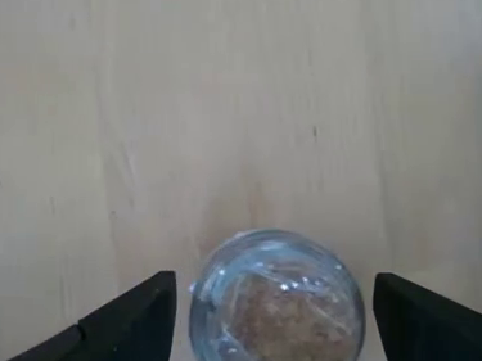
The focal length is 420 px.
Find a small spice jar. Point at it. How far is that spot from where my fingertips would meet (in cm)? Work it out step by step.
Where the fingertips would meet: at (280, 291), depth ≈ 10.9 cm
Small spice jar: at (278, 312), depth ≈ 8.8 cm
Forward = object depth − fingertip depth = 8.8 − 10.9 = -2.1 cm
Right of the fingertips ≈ -0.3 cm
Down from the fingertips ≈ 0.1 cm
Total distance = √(forward² + right² + down²) = √((-2.1)² + (-0.3)² + 0.1²) = 2.1 cm
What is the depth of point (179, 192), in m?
0.137
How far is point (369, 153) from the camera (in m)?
0.142
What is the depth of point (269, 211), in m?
0.140
